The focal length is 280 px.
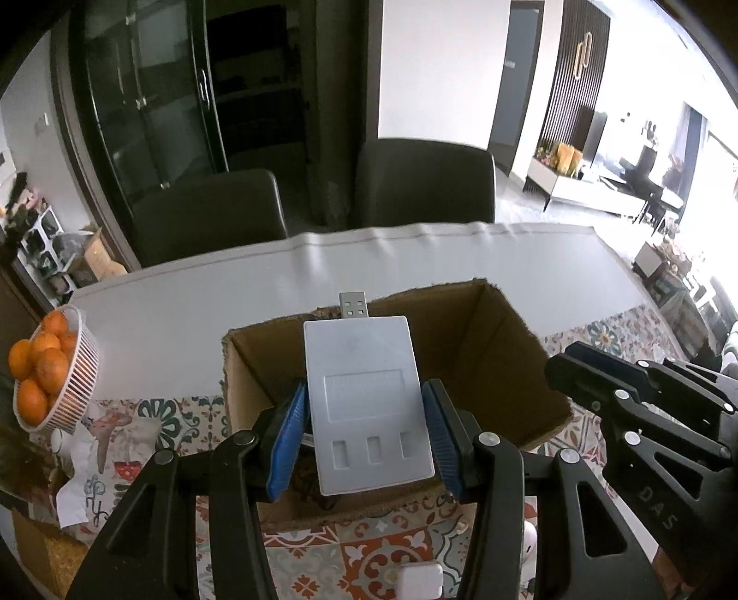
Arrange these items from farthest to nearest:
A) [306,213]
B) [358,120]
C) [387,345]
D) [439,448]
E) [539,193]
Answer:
[539,193] > [306,213] > [358,120] > [387,345] > [439,448]

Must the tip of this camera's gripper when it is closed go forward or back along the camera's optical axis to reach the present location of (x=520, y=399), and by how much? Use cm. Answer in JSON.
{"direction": "forward", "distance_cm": 9.5}

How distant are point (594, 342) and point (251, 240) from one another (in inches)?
26.68

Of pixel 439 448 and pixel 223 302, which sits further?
pixel 223 302

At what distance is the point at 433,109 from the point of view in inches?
40.68

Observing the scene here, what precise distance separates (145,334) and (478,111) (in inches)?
60.53

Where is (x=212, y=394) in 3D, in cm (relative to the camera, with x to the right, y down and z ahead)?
(-19.9, 10.5, 31.9)

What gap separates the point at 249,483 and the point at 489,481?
6.5cm

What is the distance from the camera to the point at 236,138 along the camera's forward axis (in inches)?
93.70

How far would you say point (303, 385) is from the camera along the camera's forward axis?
0.111 m

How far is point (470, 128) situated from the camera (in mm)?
1129

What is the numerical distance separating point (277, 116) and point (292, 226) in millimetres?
1705

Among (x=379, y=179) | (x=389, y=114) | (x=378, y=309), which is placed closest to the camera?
(x=378, y=309)

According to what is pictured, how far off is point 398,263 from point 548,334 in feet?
0.916

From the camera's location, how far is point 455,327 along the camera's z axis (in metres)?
0.286

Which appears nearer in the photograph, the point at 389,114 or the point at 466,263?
the point at 466,263

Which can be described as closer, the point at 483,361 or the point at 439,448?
the point at 439,448

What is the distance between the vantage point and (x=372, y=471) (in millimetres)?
102

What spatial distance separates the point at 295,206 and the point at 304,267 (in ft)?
5.140

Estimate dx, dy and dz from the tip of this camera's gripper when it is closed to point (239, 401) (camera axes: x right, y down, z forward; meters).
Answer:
(-0.090, 0.028, 0.051)

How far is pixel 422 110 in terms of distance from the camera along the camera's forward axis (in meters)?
1.031

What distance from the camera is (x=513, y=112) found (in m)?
2.263

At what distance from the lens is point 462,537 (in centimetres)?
22.3

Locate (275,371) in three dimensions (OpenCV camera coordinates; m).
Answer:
(-0.085, 0.054, 0.252)

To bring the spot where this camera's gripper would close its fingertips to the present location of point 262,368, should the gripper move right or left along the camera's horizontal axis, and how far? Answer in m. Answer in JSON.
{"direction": "left", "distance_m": 0.093}

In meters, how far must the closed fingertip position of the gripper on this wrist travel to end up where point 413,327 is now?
0.140

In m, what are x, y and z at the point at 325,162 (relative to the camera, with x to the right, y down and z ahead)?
(-0.221, -0.828, 1.384)
